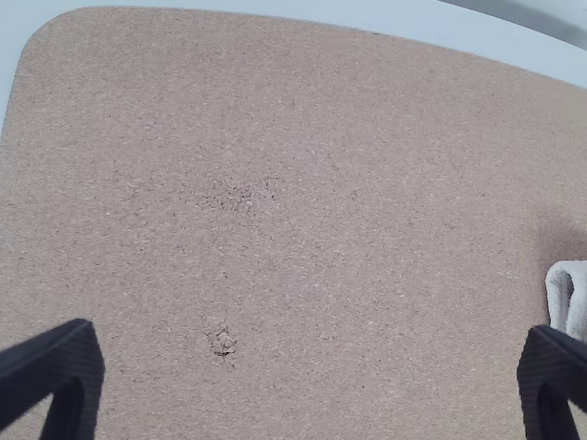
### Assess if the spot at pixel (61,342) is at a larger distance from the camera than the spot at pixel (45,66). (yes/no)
No

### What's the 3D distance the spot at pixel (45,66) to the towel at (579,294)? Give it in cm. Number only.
34.4

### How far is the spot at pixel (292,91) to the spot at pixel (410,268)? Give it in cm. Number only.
11.7

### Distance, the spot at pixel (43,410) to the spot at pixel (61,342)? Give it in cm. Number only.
15.5

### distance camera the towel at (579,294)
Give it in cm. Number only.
28.2

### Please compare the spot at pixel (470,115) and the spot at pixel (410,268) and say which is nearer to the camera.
spot at pixel (410,268)

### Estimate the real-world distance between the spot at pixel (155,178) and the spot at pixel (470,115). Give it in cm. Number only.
20.1

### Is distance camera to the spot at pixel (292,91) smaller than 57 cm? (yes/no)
Yes

